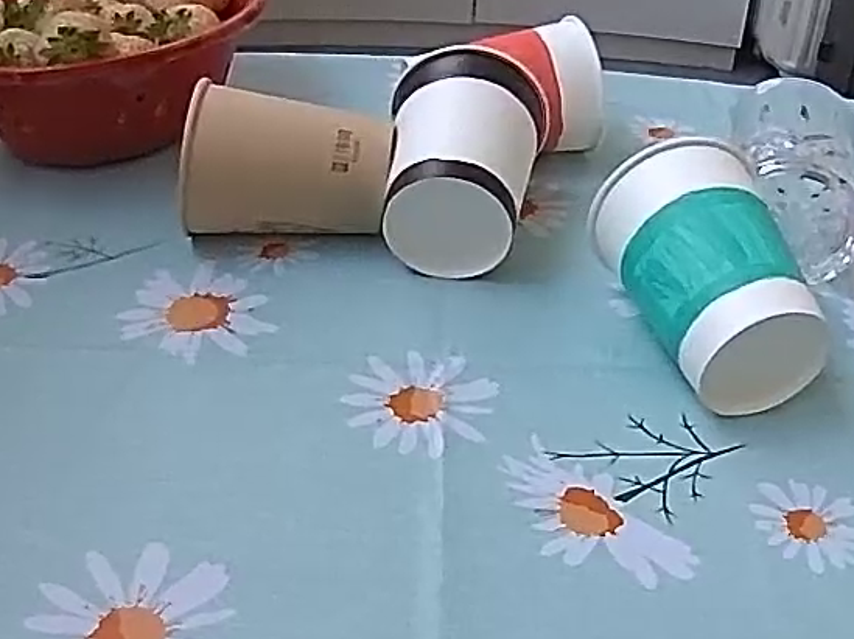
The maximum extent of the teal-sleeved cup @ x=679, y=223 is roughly 11.3 cm.
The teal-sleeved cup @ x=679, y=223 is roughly 6.2 cm across.
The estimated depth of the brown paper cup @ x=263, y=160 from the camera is 38.2 cm.
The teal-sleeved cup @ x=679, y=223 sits 35.3 cm from the camera.
